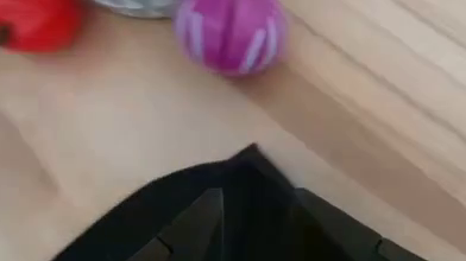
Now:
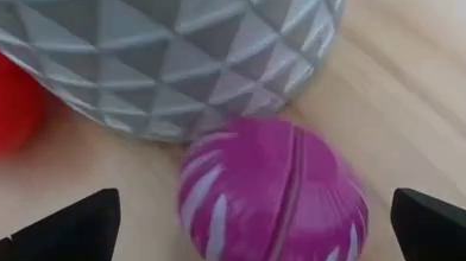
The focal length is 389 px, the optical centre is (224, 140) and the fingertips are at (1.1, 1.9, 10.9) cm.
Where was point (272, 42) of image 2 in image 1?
out of view
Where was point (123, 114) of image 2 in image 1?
out of view
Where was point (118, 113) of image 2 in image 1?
out of view
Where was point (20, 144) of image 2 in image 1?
[71, 38]
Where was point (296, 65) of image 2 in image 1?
out of view
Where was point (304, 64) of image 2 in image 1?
out of view
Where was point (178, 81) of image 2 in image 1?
out of view
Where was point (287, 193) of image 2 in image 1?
[232, 6]
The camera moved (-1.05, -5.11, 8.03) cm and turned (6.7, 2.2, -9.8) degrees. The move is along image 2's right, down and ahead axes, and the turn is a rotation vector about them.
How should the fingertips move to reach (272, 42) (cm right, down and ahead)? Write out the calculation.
Same point in image 1: out of view, so can't triangulate
Depth ~ 10.2 cm
Right of the camera = (x - centre x) * depth / focal length = (272 - 224) * 10.2 / 389 = 1.3 cm
Down from the camera = (y - centre y) * depth / focal length = (42 - 140) * 10.2 / 389 = -2.6 cm
From the fingertips = (right, down, depth) - fingertips = (1.3, -2.6, 10.2) - (1.1, 1.9, 10.9) = (0.2, -4.5, -0.7) cm
If I closed now, would that point be between the fingertips? no
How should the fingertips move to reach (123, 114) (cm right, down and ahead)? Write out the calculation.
Same point in image 1: out of view, so can't triangulate
Depth ~ 12.0 cm
Right of the camera = (x - centre x) * depth / focal length = (123 - 224) * 12.0 / 389 = -3.1 cm
Down from the camera = (y - centre y) * depth / focal length = (114 - 140) * 12.0 / 389 = -0.8 cm
From the fingertips = (right, down, depth) - fingertips = (-3.1, -0.8, 12.0) - (1.1, 1.9, 10.9) = (-4.2, -2.7, 1.1) cm
If I closed now, would that point be between the fingertips? no
